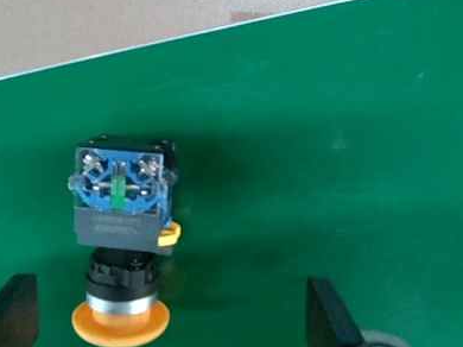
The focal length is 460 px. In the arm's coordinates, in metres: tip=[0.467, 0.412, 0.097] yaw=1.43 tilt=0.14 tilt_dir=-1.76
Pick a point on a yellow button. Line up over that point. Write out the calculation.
Yellow button: at (121, 228)
Spot straight below the gripper: (191, 252)
Error right in the picture ≈ -0.019 m
Error up in the picture ≈ 0.022 m
Picture right, in the arm's axes = (cos(yaw), sin(yaw)) = (cos(1.43), sin(1.43)) = (0.140, 0.990)
Picture up, in the arm's axes = (-sin(yaw), cos(yaw)) = (-0.990, 0.140)
Move = error right × picture right + error up × picture up = -0.019 × (0.140, 0.990) + 0.022 × (-0.990, 0.140) = (-0.024, -0.016) m
Goal = tip + move = (0.467, 0.412) + (-0.024, -0.016) = (0.443, 0.396) m
Length of the move = √((-0.024)² + (-0.016)²) = 0.029 m
Lined up to begin with (within 0.02 m)? 0.029 ≥ 0.02, so no
